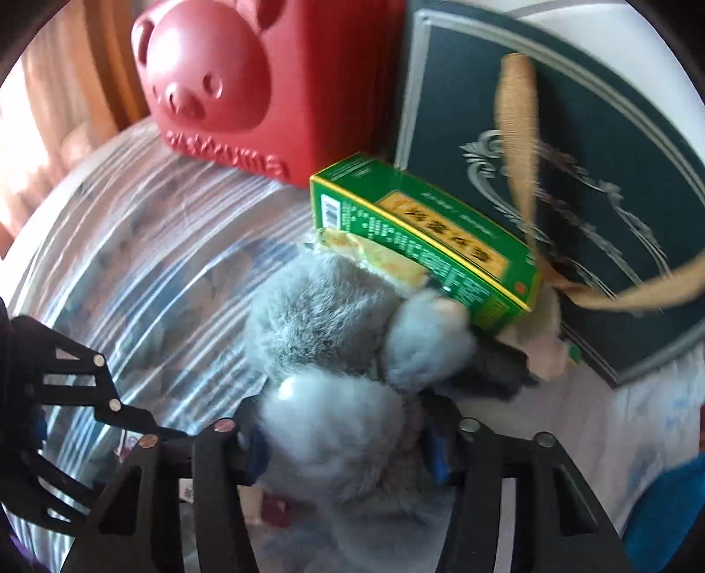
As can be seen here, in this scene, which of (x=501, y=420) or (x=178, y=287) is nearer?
(x=501, y=420)

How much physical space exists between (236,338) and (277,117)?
0.150 m

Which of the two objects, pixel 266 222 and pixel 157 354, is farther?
pixel 266 222

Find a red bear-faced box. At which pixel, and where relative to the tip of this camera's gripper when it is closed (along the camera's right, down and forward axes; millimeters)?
(246,84), offset (-67, -179, -1)

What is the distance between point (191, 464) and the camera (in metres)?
0.064

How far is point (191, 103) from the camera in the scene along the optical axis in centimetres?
15.2

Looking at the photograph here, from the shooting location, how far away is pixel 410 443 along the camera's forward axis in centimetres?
8.9

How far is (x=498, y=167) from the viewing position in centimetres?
11.6

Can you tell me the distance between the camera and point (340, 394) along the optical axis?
0.266ft

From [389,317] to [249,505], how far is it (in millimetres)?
116

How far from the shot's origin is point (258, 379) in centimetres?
14.6

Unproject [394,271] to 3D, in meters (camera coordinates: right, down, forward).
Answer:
(0.024, -0.015, 0.137)

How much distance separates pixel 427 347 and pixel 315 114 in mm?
157

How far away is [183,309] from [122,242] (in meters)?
0.131

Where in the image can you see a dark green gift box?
(608, 185)

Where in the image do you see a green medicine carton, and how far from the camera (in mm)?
(423,238), 132 mm

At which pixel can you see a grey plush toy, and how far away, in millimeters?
(335, 318), 95 millimeters

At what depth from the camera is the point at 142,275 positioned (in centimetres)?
17.9

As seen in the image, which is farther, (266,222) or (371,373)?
(266,222)

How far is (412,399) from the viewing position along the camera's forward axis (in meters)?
0.094

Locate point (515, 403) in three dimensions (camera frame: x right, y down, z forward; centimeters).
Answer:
(10.6, 6.5, 13.9)
